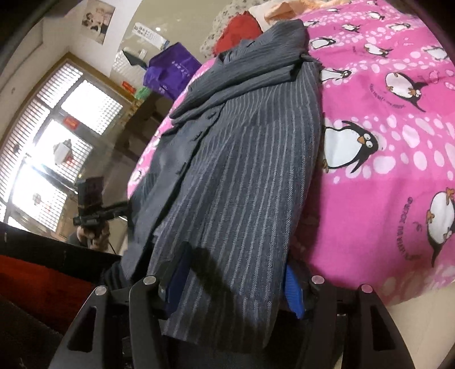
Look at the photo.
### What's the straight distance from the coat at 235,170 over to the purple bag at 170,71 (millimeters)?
978 millimeters

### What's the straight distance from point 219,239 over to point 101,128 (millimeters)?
2914 millimeters

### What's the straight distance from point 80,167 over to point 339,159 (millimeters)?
2832 millimeters

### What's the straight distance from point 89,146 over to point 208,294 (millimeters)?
2826 millimeters

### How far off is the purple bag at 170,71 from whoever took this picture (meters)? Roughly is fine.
0.74 meters

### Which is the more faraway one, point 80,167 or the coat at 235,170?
point 80,167

